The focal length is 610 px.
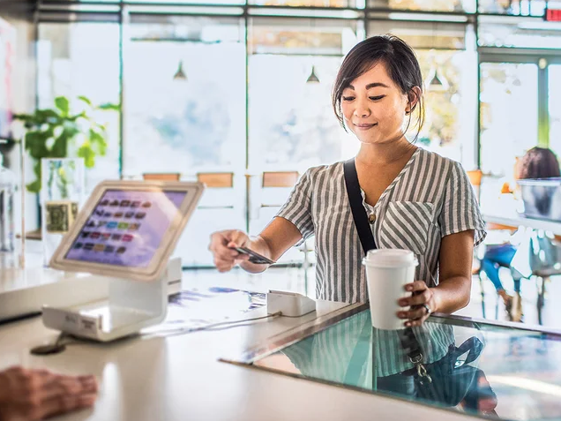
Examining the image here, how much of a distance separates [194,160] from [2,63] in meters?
2.25

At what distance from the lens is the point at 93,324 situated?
1111 millimetres

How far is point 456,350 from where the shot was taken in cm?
111

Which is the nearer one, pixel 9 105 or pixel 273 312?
pixel 273 312

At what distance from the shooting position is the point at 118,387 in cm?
93

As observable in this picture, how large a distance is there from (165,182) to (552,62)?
24.0 feet

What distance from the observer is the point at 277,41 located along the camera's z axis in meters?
7.19

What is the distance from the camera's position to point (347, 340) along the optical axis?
1.16 metres

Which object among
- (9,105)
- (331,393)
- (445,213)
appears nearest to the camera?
(331,393)

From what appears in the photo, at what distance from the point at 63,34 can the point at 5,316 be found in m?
6.46

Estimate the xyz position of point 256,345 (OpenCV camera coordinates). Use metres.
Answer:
(-0.04, 0.25, 1.13)

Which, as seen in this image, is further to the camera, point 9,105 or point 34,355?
point 9,105

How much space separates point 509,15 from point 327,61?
2.31 meters

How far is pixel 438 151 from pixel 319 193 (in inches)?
229

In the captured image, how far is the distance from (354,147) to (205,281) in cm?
261

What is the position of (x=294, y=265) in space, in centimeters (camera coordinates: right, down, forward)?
(15, 61, 683)

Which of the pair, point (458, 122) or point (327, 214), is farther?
point (458, 122)

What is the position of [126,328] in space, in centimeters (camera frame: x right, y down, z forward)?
(-29, 22, 115)

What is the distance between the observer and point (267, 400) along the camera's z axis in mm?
870

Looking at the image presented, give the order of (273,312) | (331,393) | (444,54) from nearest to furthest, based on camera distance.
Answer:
(331,393)
(273,312)
(444,54)

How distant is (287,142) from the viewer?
7256mm

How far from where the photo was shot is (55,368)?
40.2 inches

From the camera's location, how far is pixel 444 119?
7323 mm
